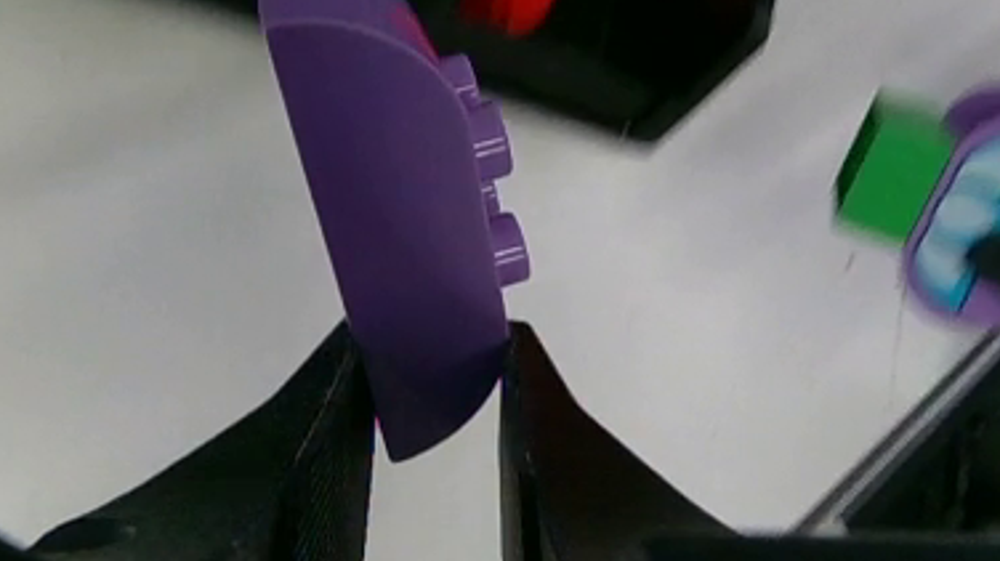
> Moving the small green brick at (902, 150) away from the photo's centre by pulling: which side is the puller on, left or right?
Right.
> Knock the small green brick at (902, 150) into the purple curved brick at (402, 139): which way does the purple curved brick at (402, 139) go on camera, left or right?
Left.
